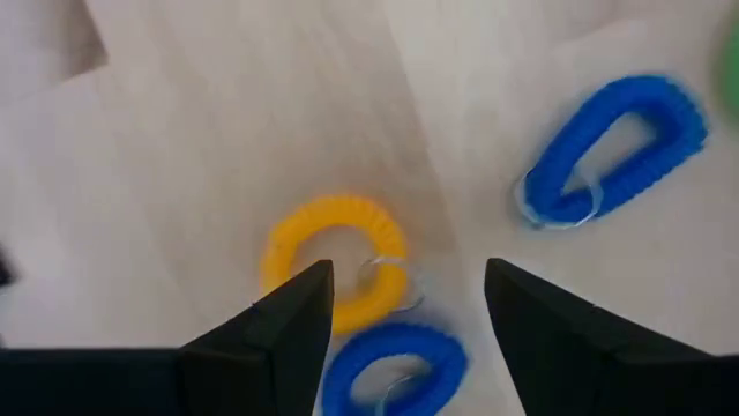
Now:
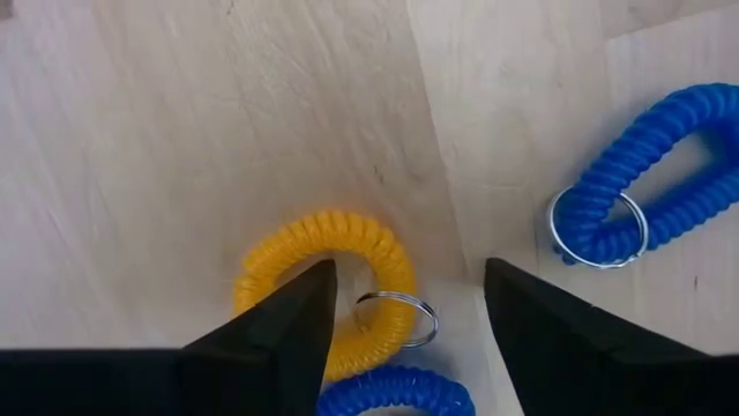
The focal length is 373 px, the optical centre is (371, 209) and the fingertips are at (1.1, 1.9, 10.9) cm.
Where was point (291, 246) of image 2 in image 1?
[307, 223]
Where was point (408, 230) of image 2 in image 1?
[403, 208]
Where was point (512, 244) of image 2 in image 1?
[489, 215]
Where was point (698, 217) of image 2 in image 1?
[646, 181]
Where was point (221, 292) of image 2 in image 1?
[251, 262]
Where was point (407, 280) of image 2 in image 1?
[401, 250]
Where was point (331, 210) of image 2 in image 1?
[340, 194]
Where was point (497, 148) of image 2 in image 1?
[471, 138]
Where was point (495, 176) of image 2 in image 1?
[471, 161]
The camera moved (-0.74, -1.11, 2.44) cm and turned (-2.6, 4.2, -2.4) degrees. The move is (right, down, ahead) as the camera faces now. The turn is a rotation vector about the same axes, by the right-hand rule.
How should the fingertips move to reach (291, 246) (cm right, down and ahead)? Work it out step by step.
Match in image 1: (307, 223)
Lens distortion: small
With the camera's turn undone = (307, 223) rotated by (2.6, -4.2, 2.4) degrees = (278, 203)
Parallax in y = 203 − 246 = -43 px
Pixels from centre = 203 − 209 = -6 px
Depth = (focal length × move down − pixels from centre × move ahead) ÷ parallax = (373 × (-1.11) − (-6) × 2.44) ÷ (-43) = (-414.03 − (-14.64)) ÷ (-43) = -399.39 ÷ (-43) = 9.3 cm
Right of the camera = (x − centre x) × depth ÷ focal length = (291 − 371) × 9.3 ÷ 373 = -2.0 cm
Down from the camera = (y − centre y) × depth ÷ focal length = (246 − 209) × 9.3 ÷ 373 = 0.9 cm
From the fingertips = (right, down, depth) − fingertips = (-2.0, 0.9, 9.3) − (1.1, 1.9, 10.9) = (-3.1, -1.0, -1.6) cm
Between the fingers? maybe
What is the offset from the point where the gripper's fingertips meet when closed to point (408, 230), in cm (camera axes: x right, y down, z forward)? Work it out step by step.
Match in image 1: (403, 208)
Lens distortion: small
With the camera's turn undone = (403, 208) rotated by (2.6, -4.2, 2.4) degrees = (376, 192)
Parallax in y = 192 − 230 = -38 px
Pixels from centre = 192 − 209 = -17 px
Depth = (focal length × move down − pixels from centre × move ahead) ÷ parallax = (373 × (-1.11) − (-17) × 2.44) ÷ (-38) = (-414.03 − (-41.48)) ÷ (-38) = -372.55 ÷ (-38) = 9.8 cm
Right of the camera = (x − centre x) × depth ÷ focal length = (408 − 371) × 9.8 ÷ 373 = 1.0 cm
Down from the camera = (y − centre y) × depth ÷ focal length = (230 − 209) × 9.8 ÷ 373 = 0.6 cm
From the fingertips = (right, down, depth) − fingertips = (1.0, 0.6, 9.8) − (1.1, 1.9, 10.9) = (-0.1, -1.3, -1.1) cm
Between the fingers? maybe
